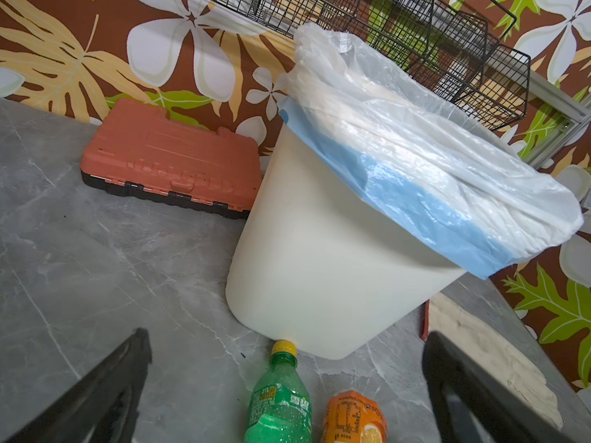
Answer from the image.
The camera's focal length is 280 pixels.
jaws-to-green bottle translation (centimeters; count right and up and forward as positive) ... [0, -19, 8]
